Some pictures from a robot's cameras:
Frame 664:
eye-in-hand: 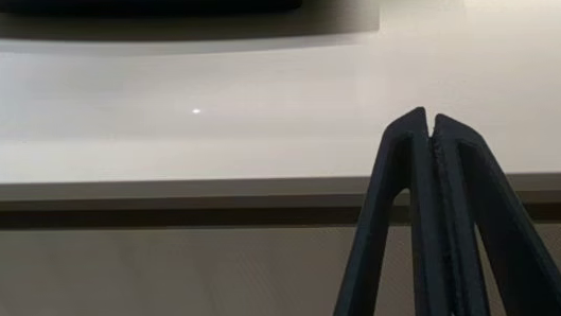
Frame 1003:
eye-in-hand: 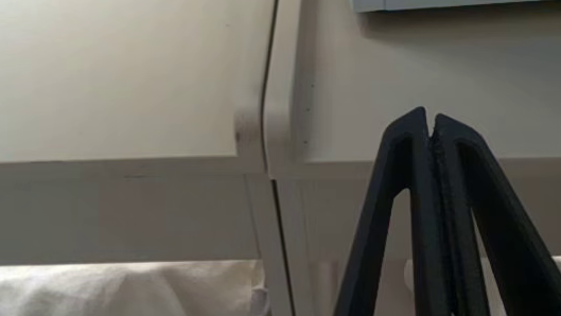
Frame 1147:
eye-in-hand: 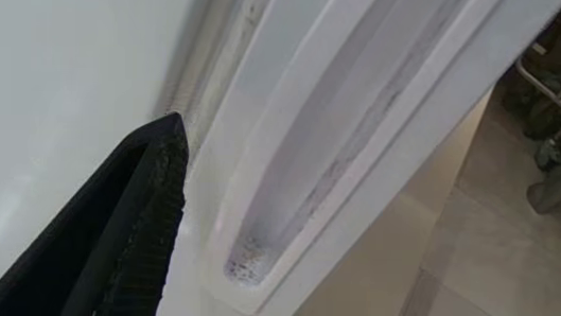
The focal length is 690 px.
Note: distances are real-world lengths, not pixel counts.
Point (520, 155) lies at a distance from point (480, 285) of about 21.0 in.
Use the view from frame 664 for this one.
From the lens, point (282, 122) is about 16.4 in away.
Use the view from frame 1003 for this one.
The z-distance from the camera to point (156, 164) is 15.8 in.
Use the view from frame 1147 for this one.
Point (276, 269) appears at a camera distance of 6.9 in.
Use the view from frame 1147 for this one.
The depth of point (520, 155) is 80.0 in.
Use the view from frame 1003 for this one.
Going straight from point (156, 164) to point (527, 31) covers 10.2 in.
